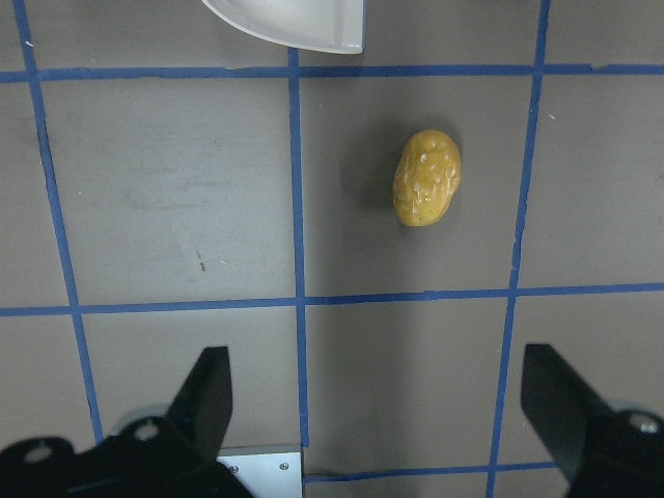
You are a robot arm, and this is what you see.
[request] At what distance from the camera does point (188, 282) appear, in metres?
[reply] 0.496 m
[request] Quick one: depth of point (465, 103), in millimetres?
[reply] 478 mm
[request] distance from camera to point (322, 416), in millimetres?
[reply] 543 mm
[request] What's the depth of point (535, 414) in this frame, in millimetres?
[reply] 134 mm
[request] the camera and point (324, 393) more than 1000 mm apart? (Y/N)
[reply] N
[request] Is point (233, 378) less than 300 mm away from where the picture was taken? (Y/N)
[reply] N
